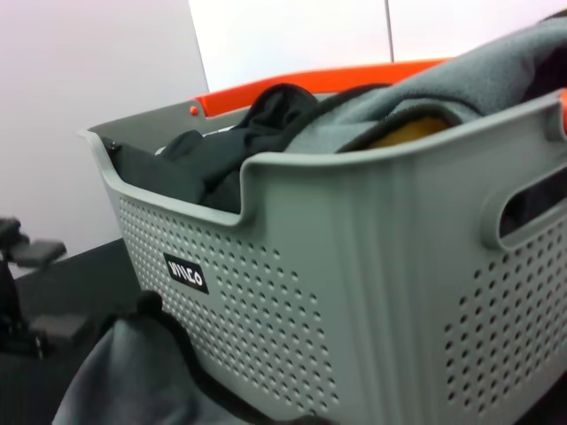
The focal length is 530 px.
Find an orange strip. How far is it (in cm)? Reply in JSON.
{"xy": [335, 80], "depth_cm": 57.6}
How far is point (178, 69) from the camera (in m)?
0.78
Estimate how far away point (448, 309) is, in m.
0.26
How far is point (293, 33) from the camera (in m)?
0.62
